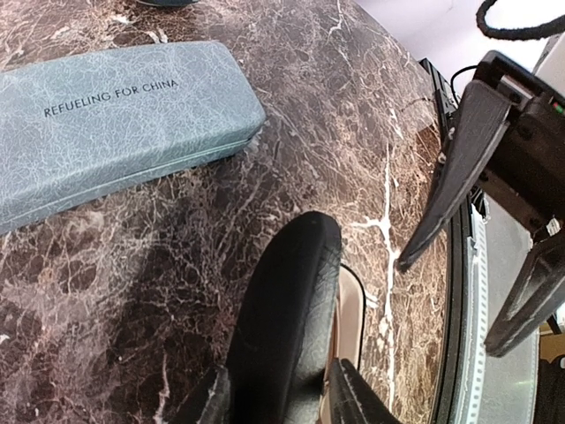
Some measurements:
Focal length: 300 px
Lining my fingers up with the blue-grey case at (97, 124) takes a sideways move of 7.7 centimetres left.
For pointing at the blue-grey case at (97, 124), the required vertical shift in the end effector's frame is up.
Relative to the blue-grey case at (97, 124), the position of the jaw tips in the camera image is lower.
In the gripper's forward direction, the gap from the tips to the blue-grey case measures 5.1 centimetres.
